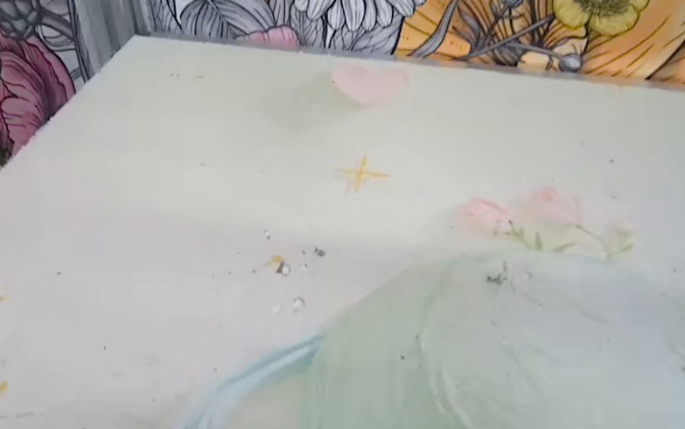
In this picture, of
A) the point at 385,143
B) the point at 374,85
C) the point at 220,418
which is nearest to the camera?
the point at 220,418

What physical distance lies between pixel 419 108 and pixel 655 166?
0.444ft

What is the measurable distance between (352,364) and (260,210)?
0.330ft

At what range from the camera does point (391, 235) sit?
0.292 m

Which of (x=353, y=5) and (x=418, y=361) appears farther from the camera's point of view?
(x=353, y=5)

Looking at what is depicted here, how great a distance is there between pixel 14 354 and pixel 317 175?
169 millimetres

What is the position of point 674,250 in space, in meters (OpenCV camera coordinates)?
(0.155, 0.016, 0.287)

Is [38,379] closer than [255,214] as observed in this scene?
Yes

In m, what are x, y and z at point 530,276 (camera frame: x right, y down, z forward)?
(0.085, 0.027, 0.274)

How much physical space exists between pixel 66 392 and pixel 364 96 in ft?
0.805

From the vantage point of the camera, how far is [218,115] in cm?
37.0

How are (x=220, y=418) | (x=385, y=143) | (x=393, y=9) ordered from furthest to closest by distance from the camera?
(x=393, y=9)
(x=385, y=143)
(x=220, y=418)

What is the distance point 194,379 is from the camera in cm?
23.0

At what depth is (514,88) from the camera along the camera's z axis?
395 millimetres

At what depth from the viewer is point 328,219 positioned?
300 millimetres

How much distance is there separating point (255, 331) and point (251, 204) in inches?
3.12

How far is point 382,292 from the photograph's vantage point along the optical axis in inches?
10.46

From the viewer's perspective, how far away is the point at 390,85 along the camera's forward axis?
0.397 meters

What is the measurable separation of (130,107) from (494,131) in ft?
0.748

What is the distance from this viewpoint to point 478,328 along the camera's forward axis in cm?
25.1

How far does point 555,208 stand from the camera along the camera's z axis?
0.308 meters

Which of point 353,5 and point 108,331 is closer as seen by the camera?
point 108,331

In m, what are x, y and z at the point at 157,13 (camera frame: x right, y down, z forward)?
(-0.157, -0.156, 0.489)
